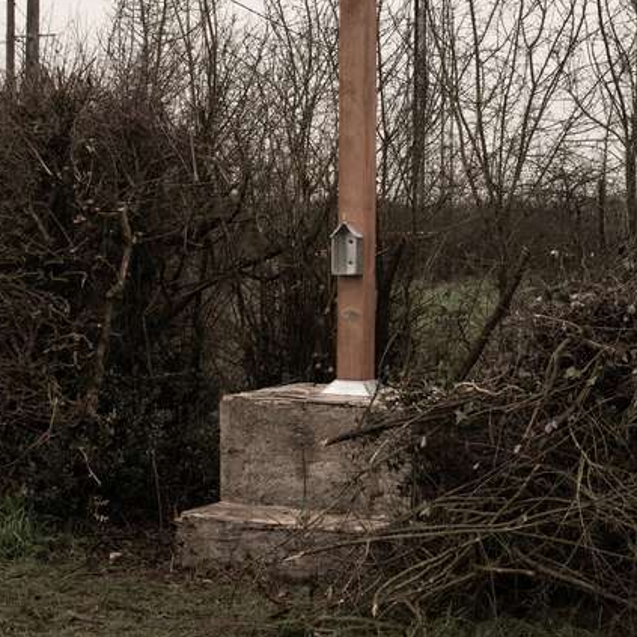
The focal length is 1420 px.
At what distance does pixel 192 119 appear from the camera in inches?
291

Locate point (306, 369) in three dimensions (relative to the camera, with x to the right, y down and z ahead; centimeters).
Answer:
(-7, 28, 793)

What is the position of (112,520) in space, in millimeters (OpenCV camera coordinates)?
(-1045, 1021, 7307)

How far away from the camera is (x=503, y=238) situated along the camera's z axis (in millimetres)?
8022

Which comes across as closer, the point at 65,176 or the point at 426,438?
the point at 426,438

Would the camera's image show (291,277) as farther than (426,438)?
Yes

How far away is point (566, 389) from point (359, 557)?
96 centimetres

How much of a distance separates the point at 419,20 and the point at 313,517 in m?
3.31

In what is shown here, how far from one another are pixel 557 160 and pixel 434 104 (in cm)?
78

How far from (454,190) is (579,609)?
3.53 meters

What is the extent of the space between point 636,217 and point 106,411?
10.1 ft

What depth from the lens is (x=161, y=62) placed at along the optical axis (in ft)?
25.6

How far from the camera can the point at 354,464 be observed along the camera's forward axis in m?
6.00

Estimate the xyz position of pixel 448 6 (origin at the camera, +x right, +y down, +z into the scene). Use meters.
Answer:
(0.75, -1.81, 8.21)

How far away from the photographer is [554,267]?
25.5 ft

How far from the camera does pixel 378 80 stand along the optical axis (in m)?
8.24

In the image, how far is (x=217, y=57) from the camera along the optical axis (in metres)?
8.04

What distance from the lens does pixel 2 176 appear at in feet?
23.1

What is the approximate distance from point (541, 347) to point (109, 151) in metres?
2.77

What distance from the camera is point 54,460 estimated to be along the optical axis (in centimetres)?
701

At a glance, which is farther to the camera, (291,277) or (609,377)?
(291,277)
